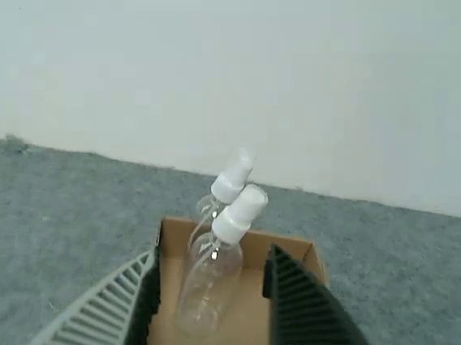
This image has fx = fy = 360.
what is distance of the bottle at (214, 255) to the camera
26.4 cm

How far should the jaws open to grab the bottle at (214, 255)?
4.1 cm

